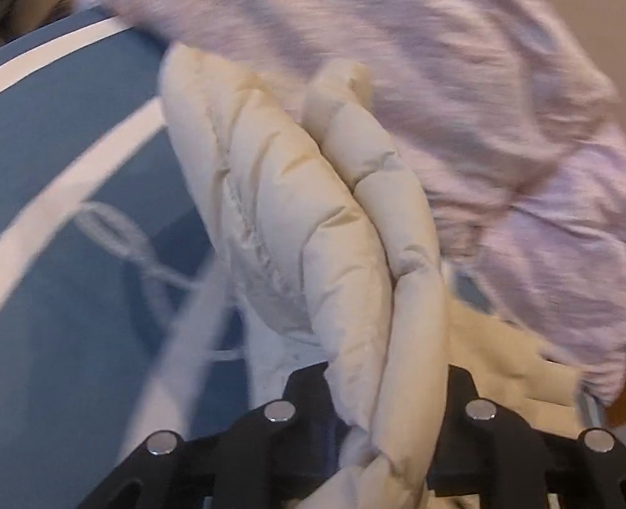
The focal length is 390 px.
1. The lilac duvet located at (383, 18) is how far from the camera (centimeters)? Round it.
36 centimeters
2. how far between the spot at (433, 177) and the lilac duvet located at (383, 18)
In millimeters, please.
200 millimeters
